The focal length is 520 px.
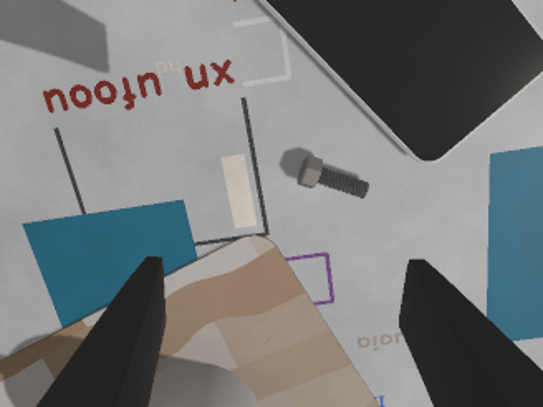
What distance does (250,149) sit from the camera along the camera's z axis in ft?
0.754

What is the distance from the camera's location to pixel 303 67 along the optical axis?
0.215 m

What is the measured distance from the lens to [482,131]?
0.751ft

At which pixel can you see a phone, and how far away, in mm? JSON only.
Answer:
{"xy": [381, 0], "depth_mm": 198}

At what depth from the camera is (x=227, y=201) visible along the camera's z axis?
0.787 ft

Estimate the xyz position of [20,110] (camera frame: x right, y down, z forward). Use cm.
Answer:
(-10.8, -4.0, 22.0)

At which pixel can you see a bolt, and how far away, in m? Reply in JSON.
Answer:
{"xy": [330, 177], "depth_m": 0.227}

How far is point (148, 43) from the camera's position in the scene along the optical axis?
210 millimetres

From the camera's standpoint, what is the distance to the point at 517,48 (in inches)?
8.14

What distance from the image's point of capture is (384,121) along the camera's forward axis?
0.714 feet

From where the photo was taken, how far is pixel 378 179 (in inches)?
9.33

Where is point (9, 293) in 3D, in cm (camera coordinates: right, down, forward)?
(-13.2, 4.5, 25.8)
